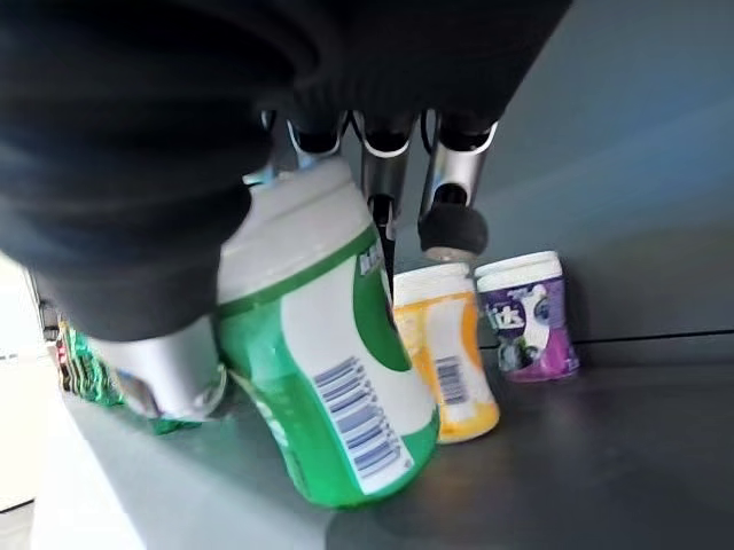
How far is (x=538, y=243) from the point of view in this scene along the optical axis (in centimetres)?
38.2

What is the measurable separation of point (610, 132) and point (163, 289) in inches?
15.67

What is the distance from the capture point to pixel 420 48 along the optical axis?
0.203 feet

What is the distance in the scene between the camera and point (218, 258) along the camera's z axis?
7.7 cm

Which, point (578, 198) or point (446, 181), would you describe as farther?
point (578, 198)

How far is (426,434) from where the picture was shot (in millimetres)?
114

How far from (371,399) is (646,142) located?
1.161 feet

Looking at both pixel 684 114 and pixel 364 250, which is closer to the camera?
pixel 364 250

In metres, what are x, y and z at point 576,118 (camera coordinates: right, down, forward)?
(0.215, -0.165, 0.344)

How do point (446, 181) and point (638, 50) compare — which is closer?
point (446, 181)

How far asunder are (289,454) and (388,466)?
3.0 cm

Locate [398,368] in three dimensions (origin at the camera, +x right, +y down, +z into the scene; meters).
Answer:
(0.015, 0.023, 0.110)

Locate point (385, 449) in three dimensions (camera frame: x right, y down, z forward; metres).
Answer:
(0.011, 0.047, 0.108)

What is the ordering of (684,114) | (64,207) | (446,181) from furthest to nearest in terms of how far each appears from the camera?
(684,114)
(446,181)
(64,207)

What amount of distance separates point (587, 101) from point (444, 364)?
0.295 m

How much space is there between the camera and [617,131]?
32.1 centimetres

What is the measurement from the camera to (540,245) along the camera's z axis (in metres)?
0.380

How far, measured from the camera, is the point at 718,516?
11.5cm

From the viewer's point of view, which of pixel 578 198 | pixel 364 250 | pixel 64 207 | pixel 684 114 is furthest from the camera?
pixel 578 198

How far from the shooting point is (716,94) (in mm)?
268

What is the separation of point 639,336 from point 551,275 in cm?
9.4

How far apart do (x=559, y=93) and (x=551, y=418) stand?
0.308 metres

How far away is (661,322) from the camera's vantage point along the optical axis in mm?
309
